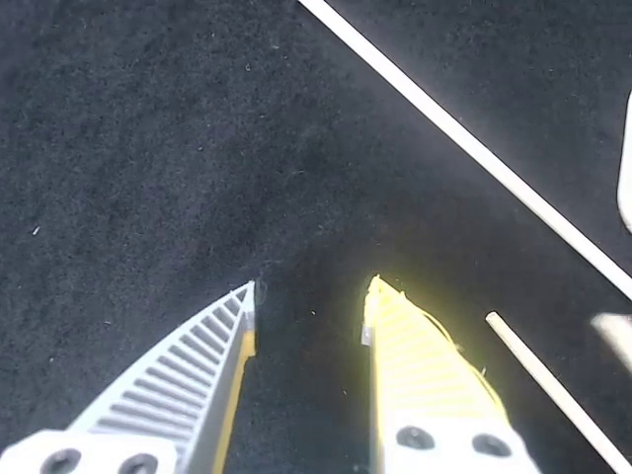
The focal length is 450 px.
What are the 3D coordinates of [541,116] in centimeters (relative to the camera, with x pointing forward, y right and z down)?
(17.2, 9.0, -4.4)

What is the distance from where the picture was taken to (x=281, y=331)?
0.156 m

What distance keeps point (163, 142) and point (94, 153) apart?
0.078ft

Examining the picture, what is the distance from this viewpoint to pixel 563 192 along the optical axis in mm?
169

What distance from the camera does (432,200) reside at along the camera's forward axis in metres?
0.165

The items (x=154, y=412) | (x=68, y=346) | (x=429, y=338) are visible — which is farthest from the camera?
(x=68, y=346)

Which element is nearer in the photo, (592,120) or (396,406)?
(396,406)

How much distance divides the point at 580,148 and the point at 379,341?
4.84 inches

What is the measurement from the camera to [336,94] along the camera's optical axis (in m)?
0.167

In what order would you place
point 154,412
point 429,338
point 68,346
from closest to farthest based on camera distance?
point 154,412 → point 429,338 → point 68,346

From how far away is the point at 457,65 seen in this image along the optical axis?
6.76 inches

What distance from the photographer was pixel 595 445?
16.0cm

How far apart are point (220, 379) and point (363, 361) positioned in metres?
0.075

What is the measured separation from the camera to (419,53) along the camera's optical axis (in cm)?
17.1

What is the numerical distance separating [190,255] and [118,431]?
0.083 m

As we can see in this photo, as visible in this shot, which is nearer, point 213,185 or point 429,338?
point 429,338

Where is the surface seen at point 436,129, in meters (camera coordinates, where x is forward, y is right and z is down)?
(0.168, 0.049, -0.038)

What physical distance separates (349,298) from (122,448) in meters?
0.100

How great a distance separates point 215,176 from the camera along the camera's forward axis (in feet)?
0.523

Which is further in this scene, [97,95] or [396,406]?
[97,95]

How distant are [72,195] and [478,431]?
14.2 cm

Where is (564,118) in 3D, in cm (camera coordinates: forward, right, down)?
(17.3, 9.9, -4.3)

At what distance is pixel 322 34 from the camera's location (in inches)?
6.64
